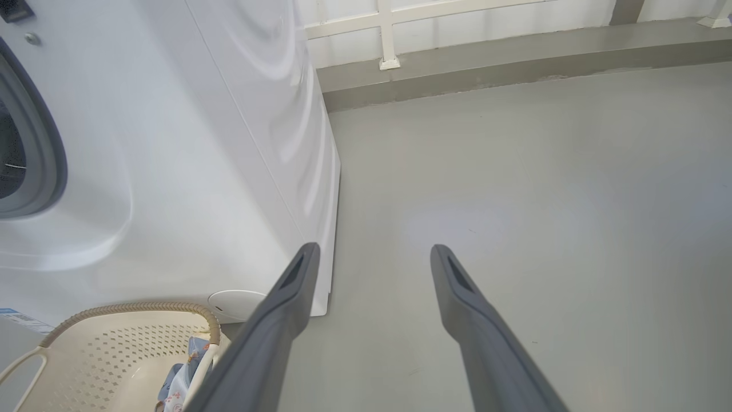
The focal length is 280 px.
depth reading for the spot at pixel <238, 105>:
9.5 inches.
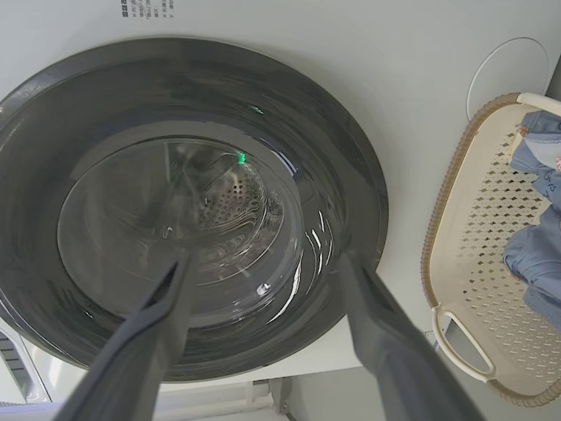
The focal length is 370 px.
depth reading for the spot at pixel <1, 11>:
10.9 inches.
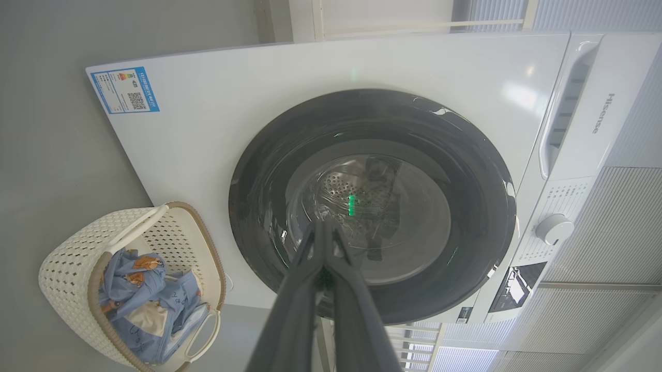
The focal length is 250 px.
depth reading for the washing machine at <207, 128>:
15.6 inches.
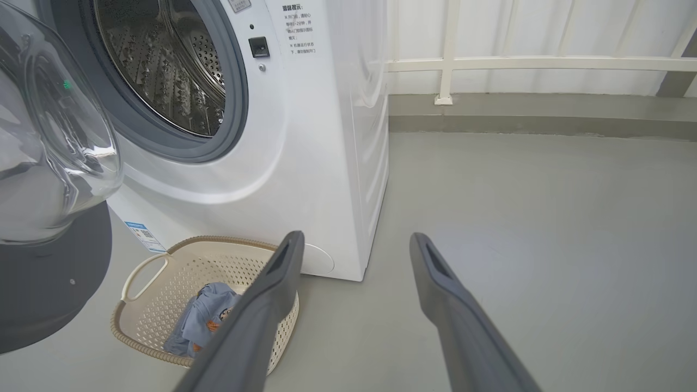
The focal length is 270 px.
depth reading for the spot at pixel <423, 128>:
41.6 inches.
